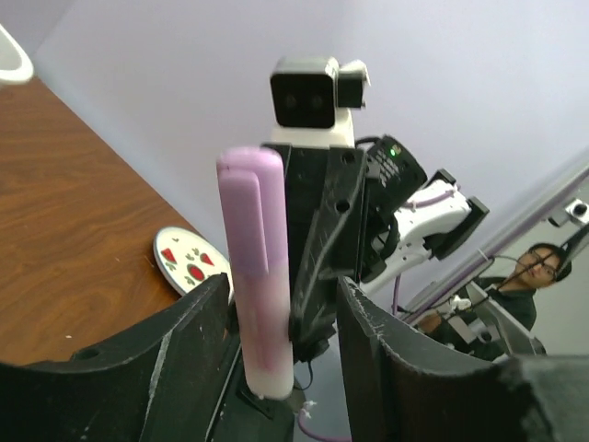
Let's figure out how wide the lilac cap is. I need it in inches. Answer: Around 0.9 inches
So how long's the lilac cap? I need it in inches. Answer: Around 1.8 inches
